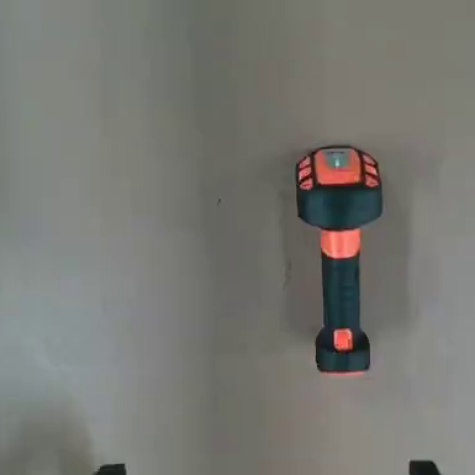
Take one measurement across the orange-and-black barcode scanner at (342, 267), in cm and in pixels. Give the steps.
True size ≈ 19.8 cm
Edges: (337, 146), (348, 372)
Size in the image = √((348 - 337)² + (372 - 146)²) = 226 px
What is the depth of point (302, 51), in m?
0.420
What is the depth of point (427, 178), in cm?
43.7
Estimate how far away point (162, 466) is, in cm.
50.5
